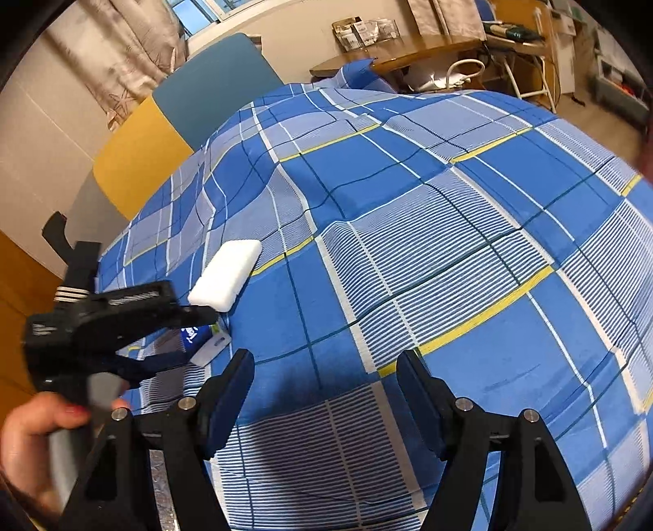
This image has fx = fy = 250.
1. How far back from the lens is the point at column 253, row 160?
36.5 cm.
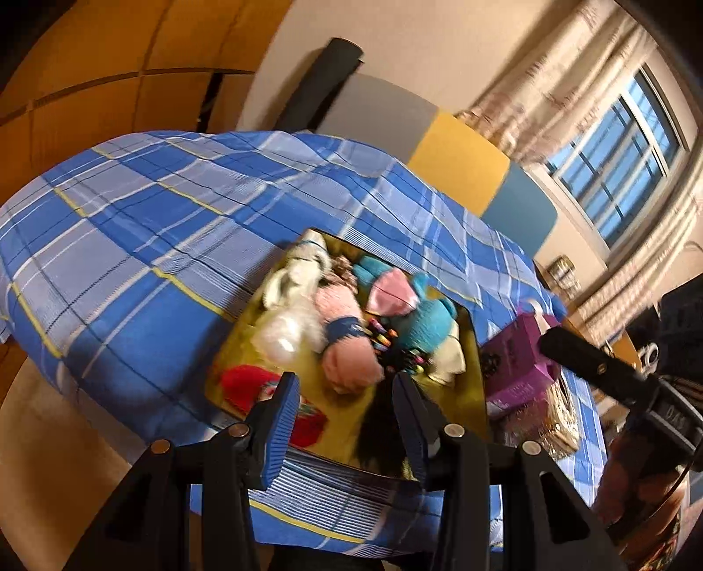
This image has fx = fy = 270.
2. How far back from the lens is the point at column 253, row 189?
43.3 cm.
